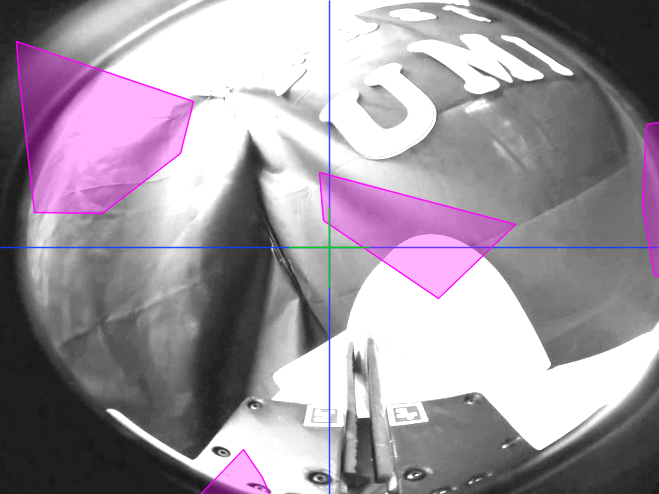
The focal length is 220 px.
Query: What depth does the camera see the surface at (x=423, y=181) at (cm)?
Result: From where the picture was taken, the surface at (x=423, y=181) is about 51.0 cm away.
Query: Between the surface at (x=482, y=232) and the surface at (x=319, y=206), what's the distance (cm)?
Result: The direct distance between the surface at (x=482, y=232) and the surface at (x=319, y=206) works out to 48.6 cm.
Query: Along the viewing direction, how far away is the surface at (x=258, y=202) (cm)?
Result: Judging by eye, the surface at (x=258, y=202) is 82.7 cm from the camera.
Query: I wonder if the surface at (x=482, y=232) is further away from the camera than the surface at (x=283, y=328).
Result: nope
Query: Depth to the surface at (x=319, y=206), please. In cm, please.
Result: The camera sees the surface at (x=319, y=206) at a depth of 70.7 cm.
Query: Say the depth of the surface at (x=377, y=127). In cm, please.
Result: The surface at (x=377, y=127) is at a depth of 53.5 cm.
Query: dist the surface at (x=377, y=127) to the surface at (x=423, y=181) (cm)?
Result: The surface at (x=423, y=181) lies at a distance from the surface at (x=377, y=127) of about 22.4 cm.
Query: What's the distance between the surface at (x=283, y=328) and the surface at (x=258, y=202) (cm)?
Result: A string stretched from the surface at (x=283, y=328) to the surface at (x=258, y=202) would measure 53.5 cm.
